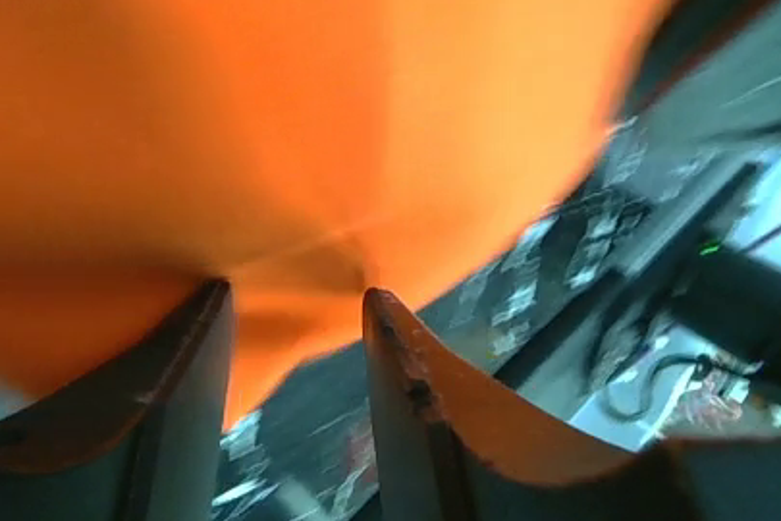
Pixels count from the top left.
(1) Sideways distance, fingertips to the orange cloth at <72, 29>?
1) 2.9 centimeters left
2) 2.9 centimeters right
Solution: 1
